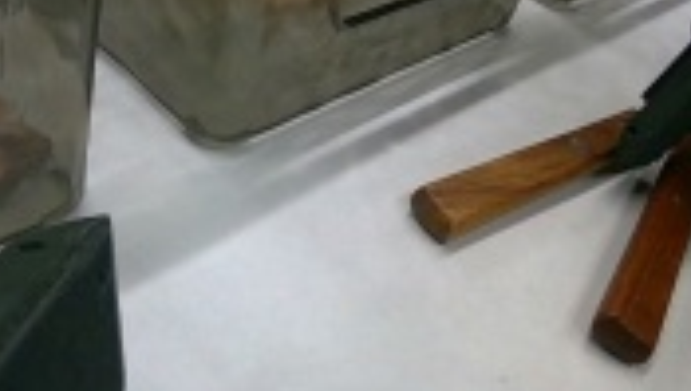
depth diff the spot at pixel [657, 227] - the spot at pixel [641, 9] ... -0.126 m.
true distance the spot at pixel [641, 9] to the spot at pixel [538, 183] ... 0.161 m.
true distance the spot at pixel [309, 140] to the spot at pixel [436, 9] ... 0.060 m.
